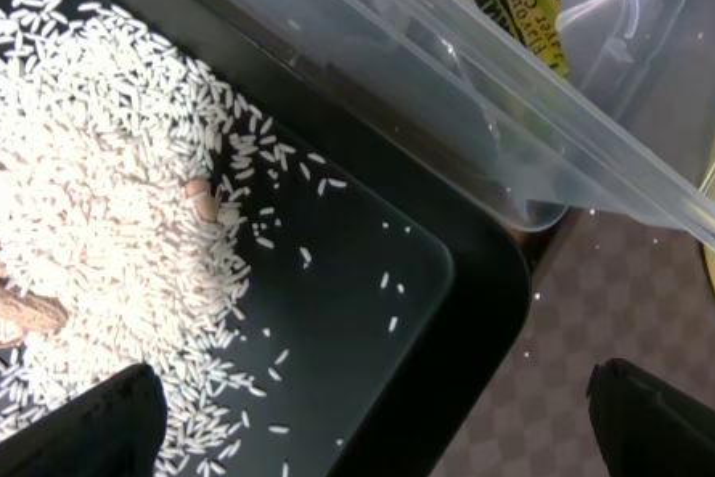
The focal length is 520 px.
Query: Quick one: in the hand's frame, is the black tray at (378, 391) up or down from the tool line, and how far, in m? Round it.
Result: 0.08 down
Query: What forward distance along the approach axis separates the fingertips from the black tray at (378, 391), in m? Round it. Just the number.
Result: 0.08
